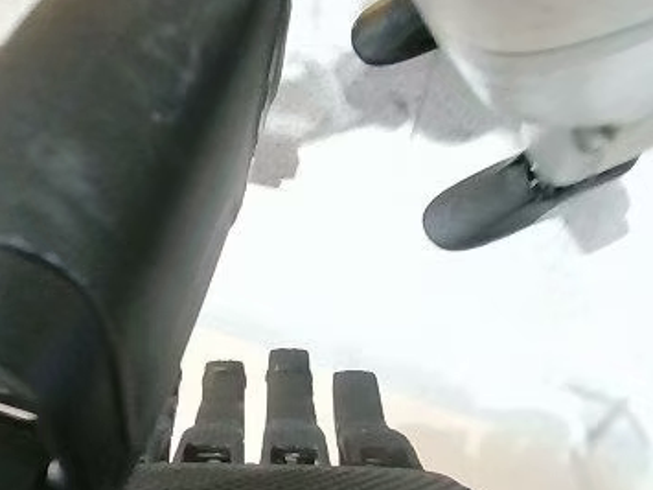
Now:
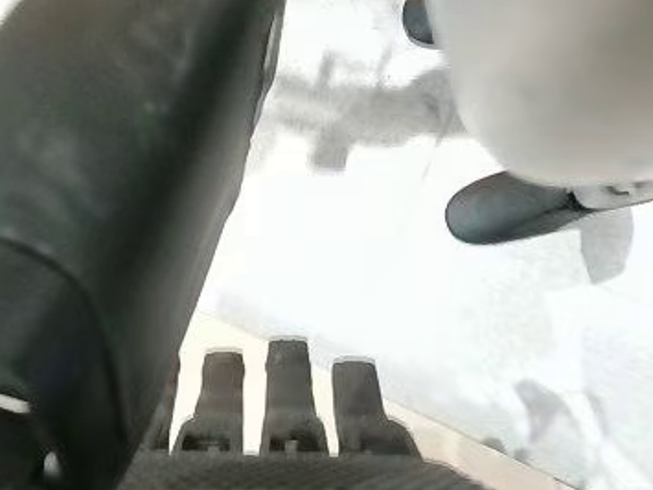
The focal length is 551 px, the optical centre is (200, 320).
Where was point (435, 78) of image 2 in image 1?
[401, 79]
